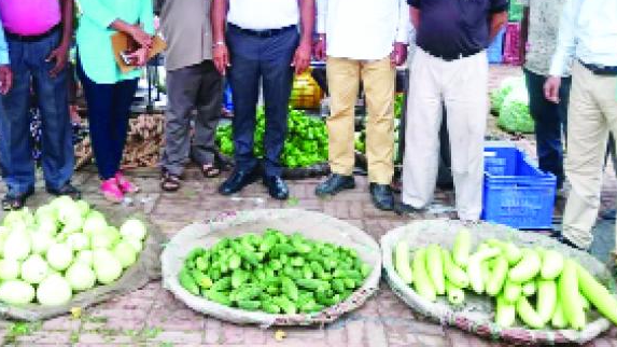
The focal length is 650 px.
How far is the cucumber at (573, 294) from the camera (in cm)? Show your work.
Edges: (564, 260), (581, 329)
Physical size: about 38.2 cm
Size in pixels = sqrt((581 - 564)^2 + (329 - 260)^2) = 71 px
Distance from the camera = focal length * physical size / size in pixels = 650 * 38.2 / 71 = 349.7 cm
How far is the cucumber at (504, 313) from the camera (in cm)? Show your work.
Edges: (502, 296), (502, 326)
Physical size: about 16.2 cm
Size in pixels = 326 - 296 = 30 px
Distance from the camera = focal length * physical size / size in pixels = 650 * 16.2 / 30 = 351.0 cm
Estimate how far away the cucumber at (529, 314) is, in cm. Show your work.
Edges: (517, 301), (541, 328)
Physical size: about 19.3 cm
Size in pixels = sqrt((541 - 517)^2 + (328 - 301)^2) = 36 px
Distance from the camera = focal length * physical size / size in pixels = 650 * 19.3 / 36 = 348.5 cm
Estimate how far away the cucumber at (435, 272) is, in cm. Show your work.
Edges: (432, 244), (439, 294)
Physical size: about 29.9 cm
Size in pixels = sqrt((439 - 432)^2 + (294 - 244)^2) = 50 px
Distance from the camera = focal length * physical size / size in pixels = 650 * 29.9 / 50 = 388.7 cm
